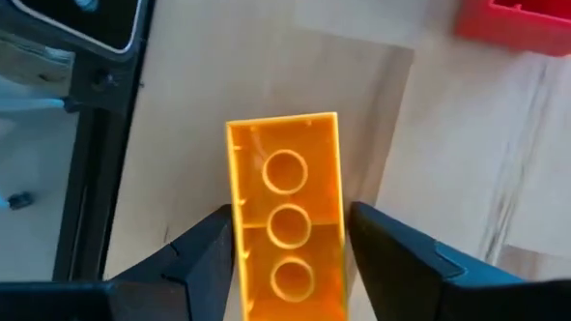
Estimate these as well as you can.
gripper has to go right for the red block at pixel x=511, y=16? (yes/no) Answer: yes
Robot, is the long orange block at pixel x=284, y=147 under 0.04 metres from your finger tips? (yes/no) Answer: yes
